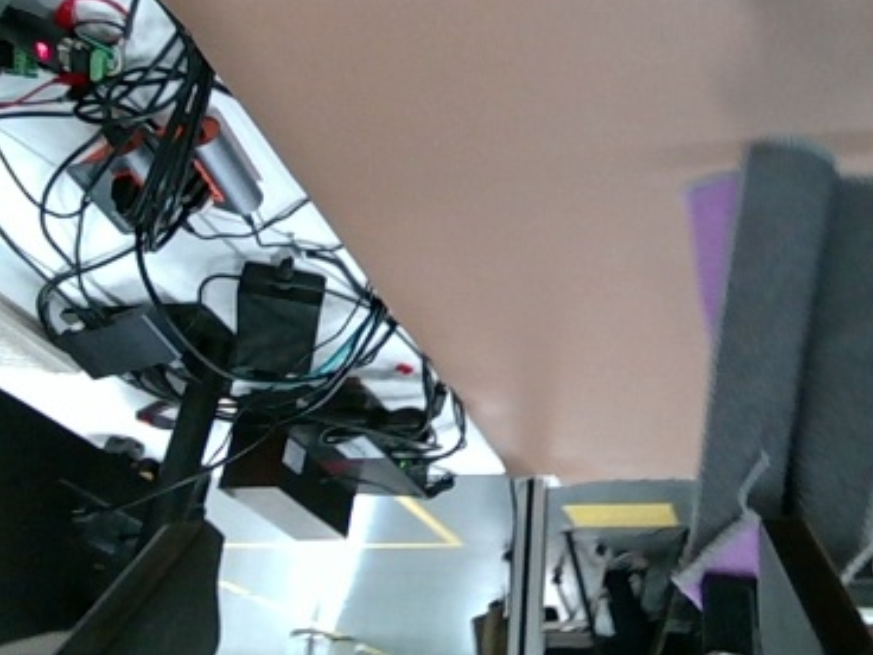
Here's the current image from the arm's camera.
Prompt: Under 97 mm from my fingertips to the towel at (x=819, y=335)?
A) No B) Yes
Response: A

